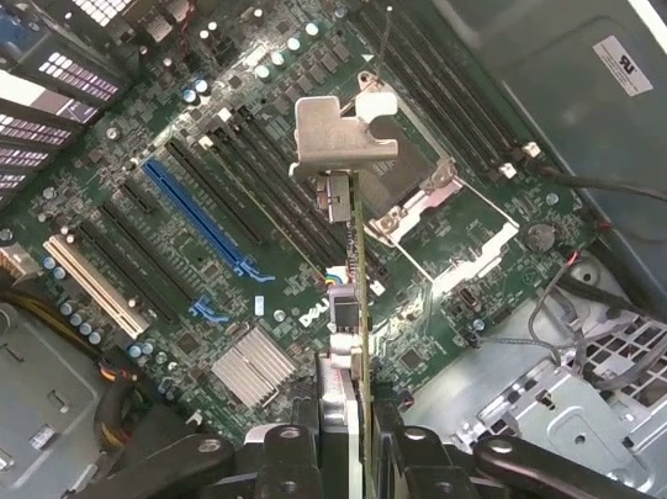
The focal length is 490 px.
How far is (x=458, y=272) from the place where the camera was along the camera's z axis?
29.3 cm

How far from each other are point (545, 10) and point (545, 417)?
0.703 feet

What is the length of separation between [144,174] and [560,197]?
0.284 meters

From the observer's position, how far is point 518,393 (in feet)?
1.209

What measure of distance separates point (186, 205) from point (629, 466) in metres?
0.309

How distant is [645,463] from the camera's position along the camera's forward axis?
0.283 meters

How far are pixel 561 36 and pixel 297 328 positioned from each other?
23.2cm

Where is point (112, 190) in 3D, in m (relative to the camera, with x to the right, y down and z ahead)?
(-0.147, -0.040, 0.317)

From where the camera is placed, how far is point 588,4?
0.215 meters

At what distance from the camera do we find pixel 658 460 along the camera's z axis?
11.17 inches

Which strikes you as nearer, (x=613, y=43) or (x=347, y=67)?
(x=613, y=43)

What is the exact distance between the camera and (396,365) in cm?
34.7

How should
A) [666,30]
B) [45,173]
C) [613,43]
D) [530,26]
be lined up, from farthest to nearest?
[45,173] → [530,26] → [613,43] → [666,30]

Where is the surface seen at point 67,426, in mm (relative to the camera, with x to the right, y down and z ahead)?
(-150, 100, 264)

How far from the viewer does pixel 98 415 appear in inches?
10.53

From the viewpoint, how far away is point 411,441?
0.356 ft

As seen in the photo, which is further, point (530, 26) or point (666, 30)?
point (530, 26)

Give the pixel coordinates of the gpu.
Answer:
(358, 309)
